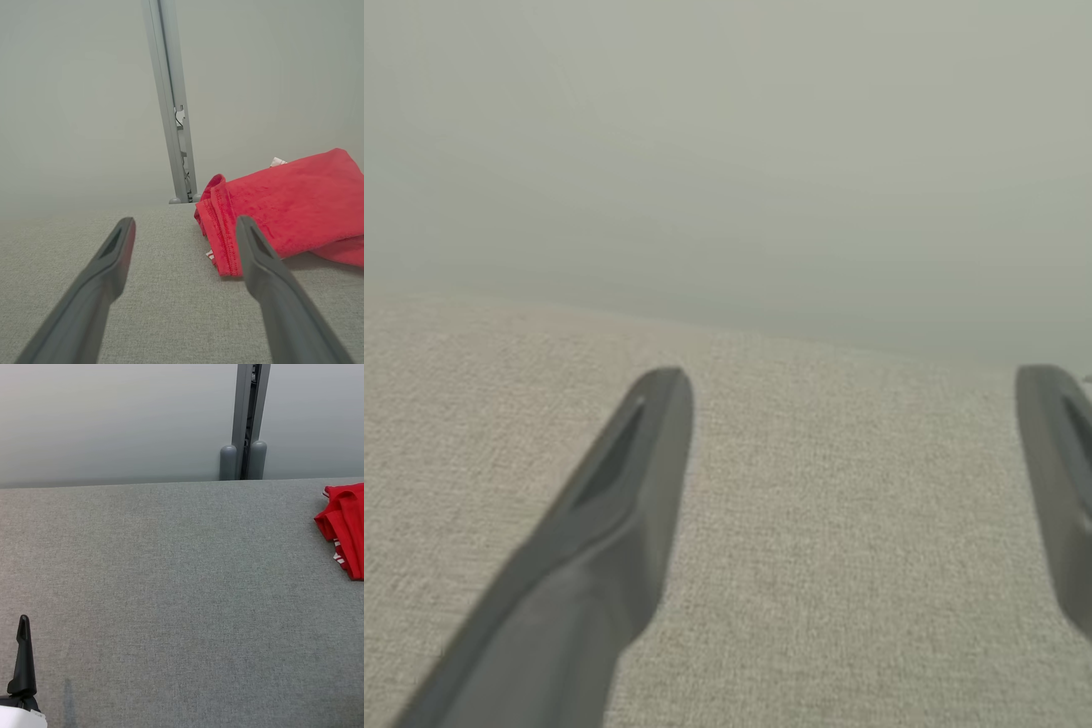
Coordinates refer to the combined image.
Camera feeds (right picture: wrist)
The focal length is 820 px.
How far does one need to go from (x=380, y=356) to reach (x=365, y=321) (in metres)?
0.045

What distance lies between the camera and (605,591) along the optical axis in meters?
0.084

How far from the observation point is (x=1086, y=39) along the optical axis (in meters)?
0.613

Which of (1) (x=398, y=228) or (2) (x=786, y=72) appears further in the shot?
(1) (x=398, y=228)

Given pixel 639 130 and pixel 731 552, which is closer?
pixel 731 552

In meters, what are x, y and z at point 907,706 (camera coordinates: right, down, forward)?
(0.053, 0.102, 0.251)

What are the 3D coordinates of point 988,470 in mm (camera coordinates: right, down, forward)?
(115, 49, 361)

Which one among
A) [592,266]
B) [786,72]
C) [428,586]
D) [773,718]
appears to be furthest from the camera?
[592,266]

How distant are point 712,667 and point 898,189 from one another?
0.520 metres

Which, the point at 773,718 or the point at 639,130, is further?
the point at 639,130

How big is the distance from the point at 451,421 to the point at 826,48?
433 millimetres

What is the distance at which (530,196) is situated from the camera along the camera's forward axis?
29.35 inches

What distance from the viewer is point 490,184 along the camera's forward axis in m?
0.744

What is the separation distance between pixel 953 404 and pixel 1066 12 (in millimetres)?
385

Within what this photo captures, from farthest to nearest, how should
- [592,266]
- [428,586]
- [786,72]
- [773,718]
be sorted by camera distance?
[592,266] > [786,72] > [428,586] > [773,718]

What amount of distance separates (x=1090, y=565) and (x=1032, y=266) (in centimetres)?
69.5

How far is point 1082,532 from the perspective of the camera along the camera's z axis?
3.00 inches

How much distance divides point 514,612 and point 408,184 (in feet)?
2.440

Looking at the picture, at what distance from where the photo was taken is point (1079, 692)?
25.7cm

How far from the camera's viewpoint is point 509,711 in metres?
0.071

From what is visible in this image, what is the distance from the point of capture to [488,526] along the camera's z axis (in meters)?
0.313

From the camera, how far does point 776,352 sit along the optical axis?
1.508 ft

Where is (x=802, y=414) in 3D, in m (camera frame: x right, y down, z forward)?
(0.035, 0.024, 0.396)
